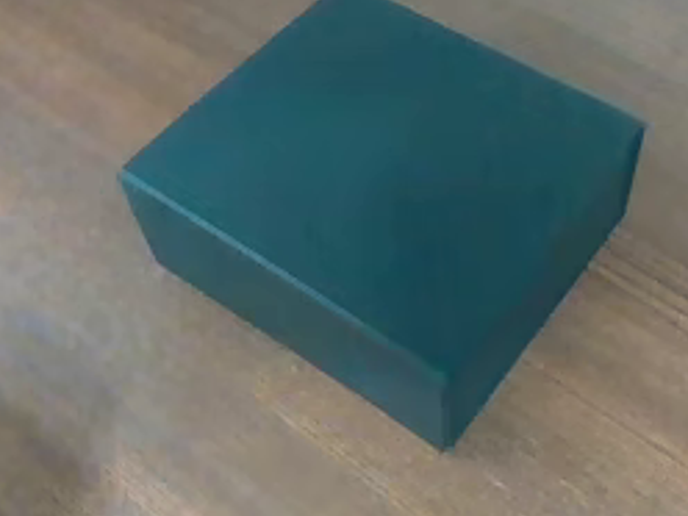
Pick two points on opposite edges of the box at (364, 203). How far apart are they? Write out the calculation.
Actual size ≈ 19.2 cm
Endpoints: (277, 337), (471, 43)
Size in pixels = sqrt((471 - 277)^2 + (337 - 43)^2) = 352 px
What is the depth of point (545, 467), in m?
0.453
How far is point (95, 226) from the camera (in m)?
0.538
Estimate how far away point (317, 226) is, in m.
0.433
